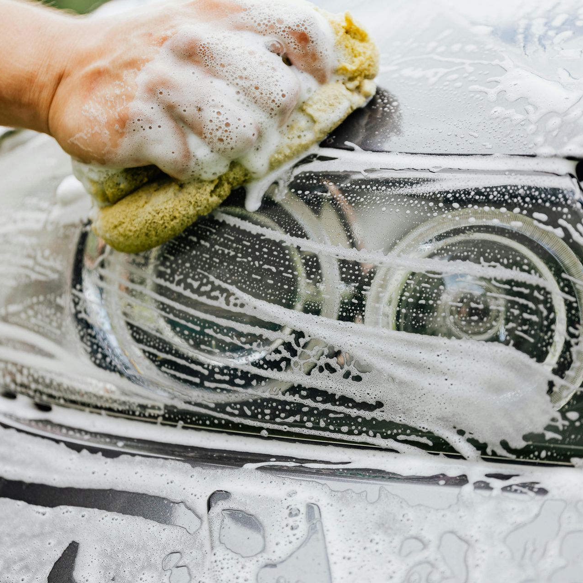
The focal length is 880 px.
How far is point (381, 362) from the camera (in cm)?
46.1
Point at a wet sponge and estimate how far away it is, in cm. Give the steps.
Position in the image: (197, 198)
Opposite edges: (100, 235), (376, 62)
Size in pixels = √((376 − 100)² + (235 − 62)²) = 326 px
Physical size ≈ 18.3 cm
Depth = focal length × physical size ÷ size in pixels = 880 × 18.3 ÷ 326 = 49.4 cm
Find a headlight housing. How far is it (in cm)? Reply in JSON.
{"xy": [329, 310], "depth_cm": 46.6}
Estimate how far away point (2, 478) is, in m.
0.52
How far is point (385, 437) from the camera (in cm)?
46.9
